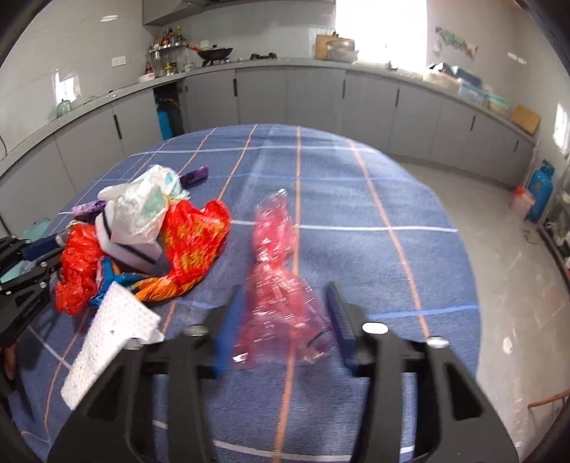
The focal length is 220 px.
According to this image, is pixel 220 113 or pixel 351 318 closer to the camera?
pixel 351 318

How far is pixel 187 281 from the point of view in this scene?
0.479 feet

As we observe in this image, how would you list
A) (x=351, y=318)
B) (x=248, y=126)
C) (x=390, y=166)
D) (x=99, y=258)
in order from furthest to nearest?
(x=248, y=126)
(x=390, y=166)
(x=99, y=258)
(x=351, y=318)

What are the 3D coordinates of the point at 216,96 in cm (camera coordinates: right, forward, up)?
(-52.0, 143.8, 108.2)

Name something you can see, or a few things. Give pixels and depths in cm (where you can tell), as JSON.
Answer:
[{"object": "clear pink plastic wrapper", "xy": [274, 278]}, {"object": "orange-and-red patterned bag", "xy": [192, 246], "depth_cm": 15.3}]

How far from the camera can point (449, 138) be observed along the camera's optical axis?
1405mm

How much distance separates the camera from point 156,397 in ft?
0.283

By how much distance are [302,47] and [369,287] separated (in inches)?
88.05

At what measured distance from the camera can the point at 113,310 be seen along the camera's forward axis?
10.0 centimetres

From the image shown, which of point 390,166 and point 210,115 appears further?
point 210,115

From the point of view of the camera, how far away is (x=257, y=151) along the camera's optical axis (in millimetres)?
331

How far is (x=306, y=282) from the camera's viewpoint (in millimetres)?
155

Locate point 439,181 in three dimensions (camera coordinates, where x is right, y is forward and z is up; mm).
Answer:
(1347, 1485, 439)

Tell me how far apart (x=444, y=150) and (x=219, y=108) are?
1.999 m

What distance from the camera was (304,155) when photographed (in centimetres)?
31.3

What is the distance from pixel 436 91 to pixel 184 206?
1.993m

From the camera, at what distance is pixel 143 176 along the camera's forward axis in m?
0.185

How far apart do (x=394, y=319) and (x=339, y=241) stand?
0.273 ft
